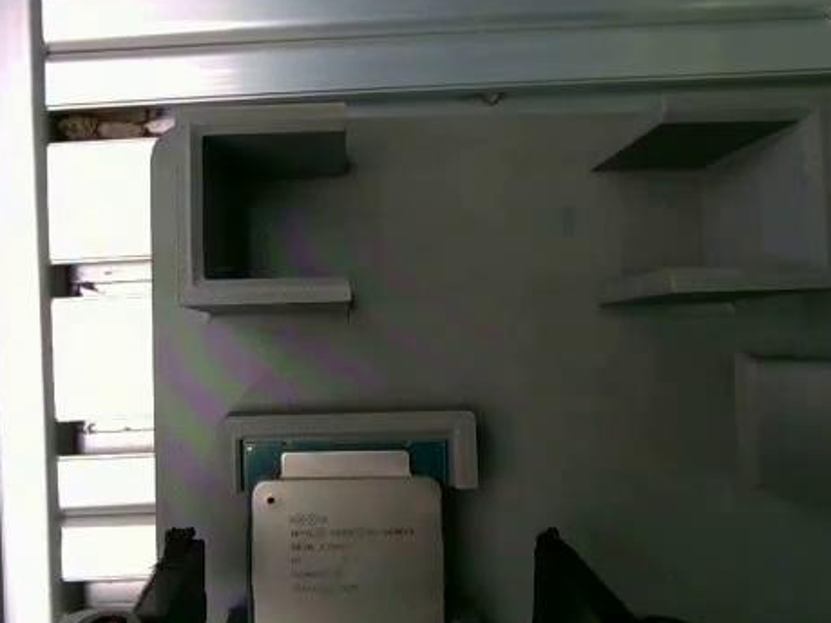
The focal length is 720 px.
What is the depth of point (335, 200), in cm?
17.5
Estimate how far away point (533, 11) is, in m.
0.182
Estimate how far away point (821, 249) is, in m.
0.135
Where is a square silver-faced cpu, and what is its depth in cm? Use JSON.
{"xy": [348, 549], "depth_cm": 15.6}
